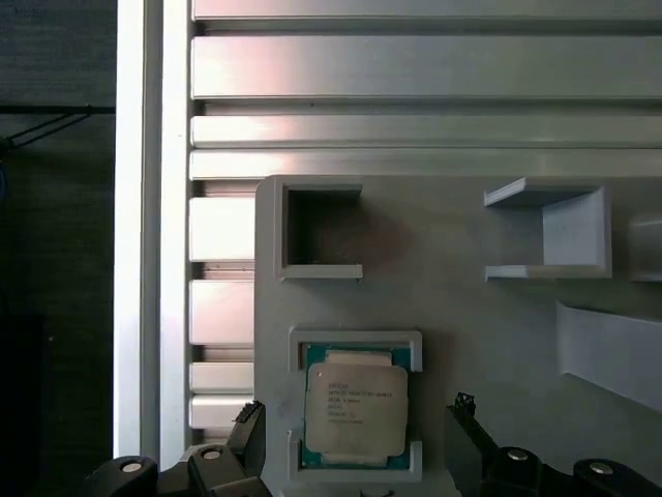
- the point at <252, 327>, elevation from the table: 0.0 centimeters
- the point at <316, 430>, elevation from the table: 2.3 centimeters
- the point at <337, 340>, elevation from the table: 2.0 centimeters
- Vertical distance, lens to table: 19.8 centimeters
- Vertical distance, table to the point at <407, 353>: 1.9 centimeters
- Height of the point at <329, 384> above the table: 2.3 centimeters
